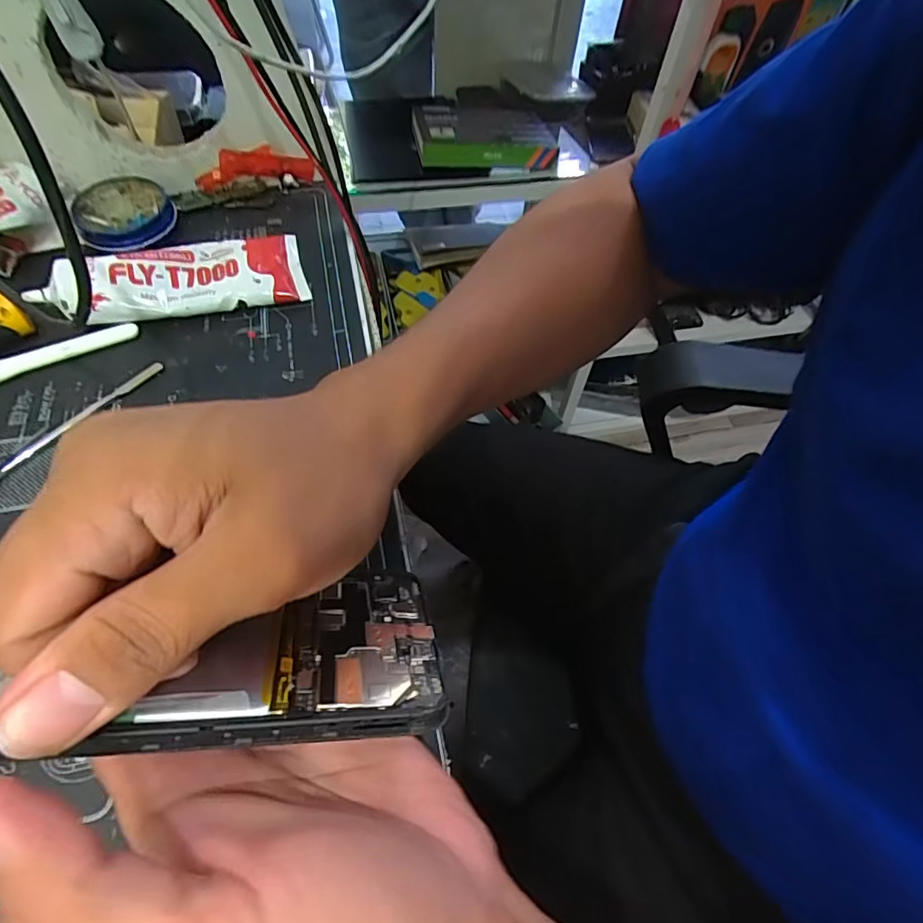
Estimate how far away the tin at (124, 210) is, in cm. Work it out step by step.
Edge pixels: (70, 214), (177, 214)
Actual span ≈ 7.5 cm
Apparent span = 177 - 70 = 107 px
Focal length ≈ 530 px
Depth = focal length · actual span / apparent span = 530 · 7.5 / 107 = 37.1 cm
